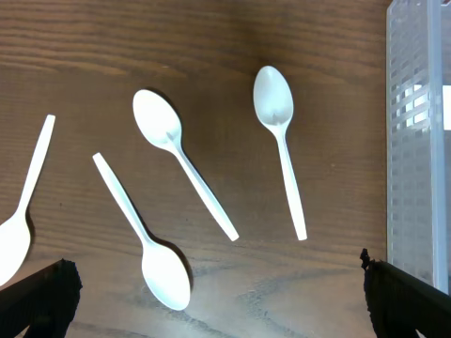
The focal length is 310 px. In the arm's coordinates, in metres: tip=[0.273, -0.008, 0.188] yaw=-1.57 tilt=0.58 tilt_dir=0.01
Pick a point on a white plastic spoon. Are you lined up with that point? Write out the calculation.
White plastic spoon: pixel (273, 101)
Spot straight below the gripper: (219, 230)
Offset right in the picture ≈ 0.052 m
Offset up in the picture ≈ 0.124 m
Picture right, in the arm's axes = (cos(yaw), sin(yaw)) = (cos(-1.57), sin(-1.57)) = (0.001, -1.000)
Picture up, in the arm's axes = (-sin(yaw), cos(yaw)) = (1.000, 0.001)
Move = offset right × picture right + offset up × picture up = 0.052 × (0.001, -1.000) + 0.124 × (1.000, 0.001) = (0.124, -0.052) m
Target = tip + move = (0.273, -0.008) + (0.124, -0.052) = (0.397, -0.060) m
Distance to move = √(0.124² + (-0.052)²) = 0.134 m
Lined up (within 0.02 m)? 0.134 ≥ 0.02, so no
